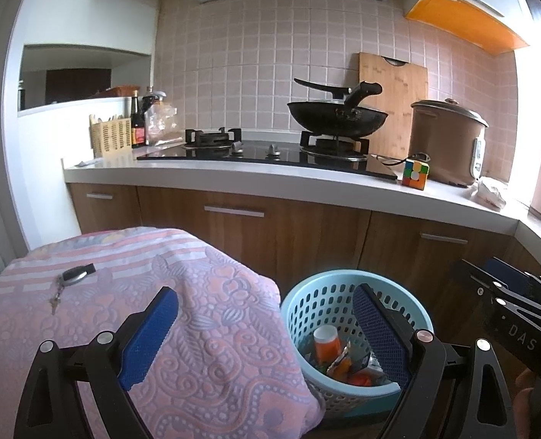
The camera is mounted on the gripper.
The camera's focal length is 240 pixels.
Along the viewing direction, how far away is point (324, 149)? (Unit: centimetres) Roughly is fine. 69 cm
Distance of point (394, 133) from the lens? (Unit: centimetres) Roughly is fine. 83 cm
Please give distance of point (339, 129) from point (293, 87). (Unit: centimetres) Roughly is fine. 46 cm
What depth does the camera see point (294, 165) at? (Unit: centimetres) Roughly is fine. 54 cm
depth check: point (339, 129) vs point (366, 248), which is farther point (339, 129)
